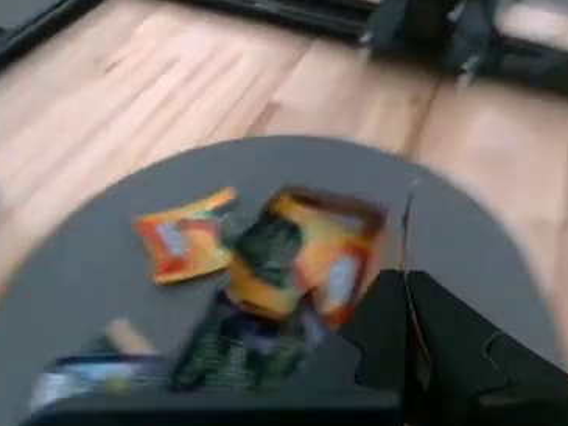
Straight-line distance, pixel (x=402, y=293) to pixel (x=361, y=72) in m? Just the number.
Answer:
0.451
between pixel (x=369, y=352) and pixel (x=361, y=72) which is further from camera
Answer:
pixel (x=361, y=72)
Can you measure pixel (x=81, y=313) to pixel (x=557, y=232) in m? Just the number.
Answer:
0.346
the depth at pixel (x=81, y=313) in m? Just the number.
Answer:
0.345
